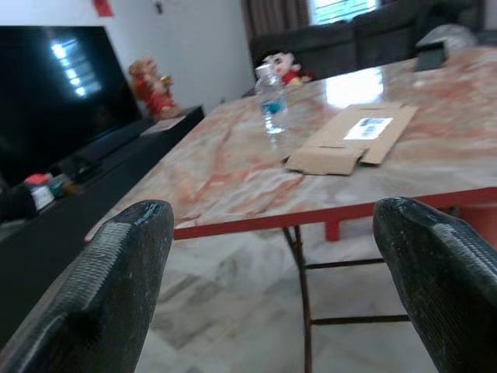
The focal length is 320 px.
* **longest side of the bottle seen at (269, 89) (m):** 0.139
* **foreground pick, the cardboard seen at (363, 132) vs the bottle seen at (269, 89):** cardboard
